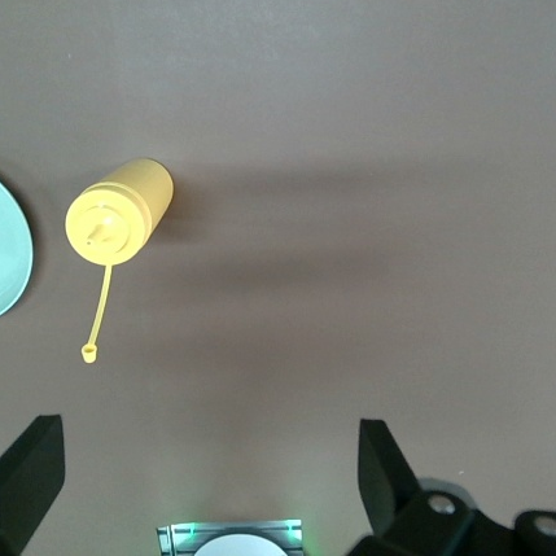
- What forward distance along the gripper's axis separates the fingertips from the yellow squeeze bottle in cm? Tell me briefly.
- About 22.2 centimetres along the axis.
- how do i move the hand so it points straight at the yellow squeeze bottle, left/right and up/down
In cm, please. Answer in a sentence.
- The offset is 9.0 centimetres to the left and 5.5 centimetres up.
